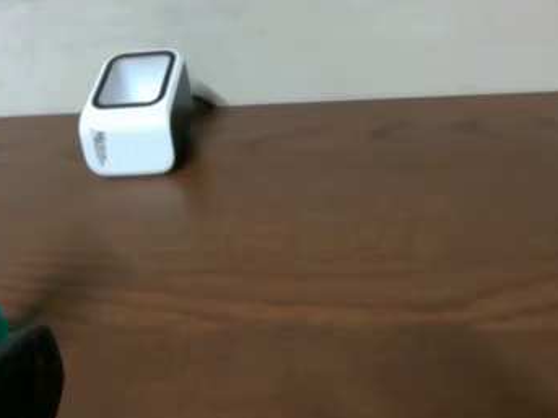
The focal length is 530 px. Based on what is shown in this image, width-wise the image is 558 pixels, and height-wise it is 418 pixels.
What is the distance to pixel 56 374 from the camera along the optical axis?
97mm

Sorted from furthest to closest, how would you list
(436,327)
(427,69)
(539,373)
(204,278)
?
(427,69), (204,278), (436,327), (539,373)

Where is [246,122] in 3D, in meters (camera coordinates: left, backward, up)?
(0.035, -0.579, 0.095)

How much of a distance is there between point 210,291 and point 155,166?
0.174m

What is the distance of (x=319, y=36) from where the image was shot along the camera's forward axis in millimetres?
553

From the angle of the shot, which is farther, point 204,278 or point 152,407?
point 204,278

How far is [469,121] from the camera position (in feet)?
1.702

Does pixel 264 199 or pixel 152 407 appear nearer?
pixel 152 407

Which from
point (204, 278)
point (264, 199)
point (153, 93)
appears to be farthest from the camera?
point (153, 93)

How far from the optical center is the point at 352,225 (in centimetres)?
40.6

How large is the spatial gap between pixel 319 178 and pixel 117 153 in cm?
18.6

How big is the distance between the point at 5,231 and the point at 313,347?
29.4 cm

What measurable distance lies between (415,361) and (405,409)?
0.099 ft

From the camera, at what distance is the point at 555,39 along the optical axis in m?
0.512

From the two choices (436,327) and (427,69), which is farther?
(427,69)

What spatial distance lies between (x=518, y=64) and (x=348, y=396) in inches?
16.31

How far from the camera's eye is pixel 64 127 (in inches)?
24.79

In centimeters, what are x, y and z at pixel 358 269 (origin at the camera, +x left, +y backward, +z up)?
(-5.5, -36.5, -4.1)

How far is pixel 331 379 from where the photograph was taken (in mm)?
295

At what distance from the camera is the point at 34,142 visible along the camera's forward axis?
1.983ft

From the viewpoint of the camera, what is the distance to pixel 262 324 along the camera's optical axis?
33.5 centimetres

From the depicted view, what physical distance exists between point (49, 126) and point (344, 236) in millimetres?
420

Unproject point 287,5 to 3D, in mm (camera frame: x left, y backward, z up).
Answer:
(-9, -541, 213)
